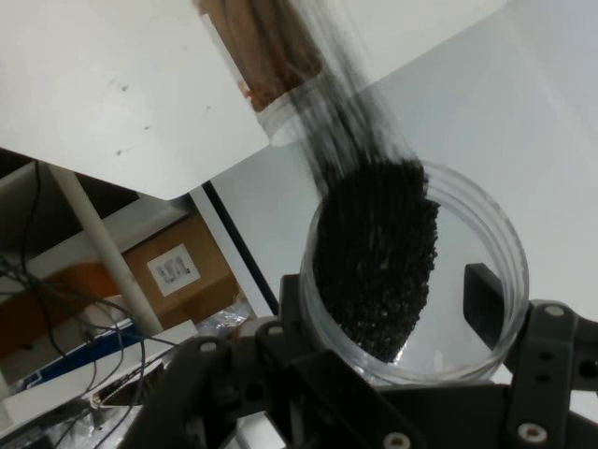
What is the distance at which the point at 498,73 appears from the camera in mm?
1048

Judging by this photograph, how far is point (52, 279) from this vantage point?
1.257 m

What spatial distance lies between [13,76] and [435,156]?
84.3 centimetres

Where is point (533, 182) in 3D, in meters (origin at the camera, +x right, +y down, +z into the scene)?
(0.430, -0.076, 1.046)

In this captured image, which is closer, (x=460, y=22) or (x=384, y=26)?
(x=384, y=26)

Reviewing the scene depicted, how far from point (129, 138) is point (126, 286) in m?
0.685

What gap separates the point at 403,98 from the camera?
1095 millimetres

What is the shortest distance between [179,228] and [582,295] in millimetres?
903

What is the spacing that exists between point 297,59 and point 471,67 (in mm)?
773

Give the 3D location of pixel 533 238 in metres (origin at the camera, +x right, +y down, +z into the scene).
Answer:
(0.431, 0.028, 1.054)

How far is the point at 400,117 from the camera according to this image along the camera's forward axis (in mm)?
1100

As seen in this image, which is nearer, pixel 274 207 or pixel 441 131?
pixel 441 131

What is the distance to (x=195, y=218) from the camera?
140.2cm

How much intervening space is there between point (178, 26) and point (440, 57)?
0.751m

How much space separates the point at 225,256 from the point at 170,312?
222 millimetres

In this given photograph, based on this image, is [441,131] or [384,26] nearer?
[384,26]

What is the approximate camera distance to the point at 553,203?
104.1 cm

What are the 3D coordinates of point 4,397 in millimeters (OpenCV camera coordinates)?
(-387, 227, 746)

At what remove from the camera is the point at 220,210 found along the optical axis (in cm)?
100.8

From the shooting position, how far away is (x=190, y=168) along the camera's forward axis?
76.9cm

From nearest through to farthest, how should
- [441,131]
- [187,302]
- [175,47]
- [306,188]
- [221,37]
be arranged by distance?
1. [221,37]
2. [175,47]
3. [441,131]
4. [306,188]
5. [187,302]

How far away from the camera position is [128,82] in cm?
46.8

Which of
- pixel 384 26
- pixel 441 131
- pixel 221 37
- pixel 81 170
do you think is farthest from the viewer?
pixel 441 131
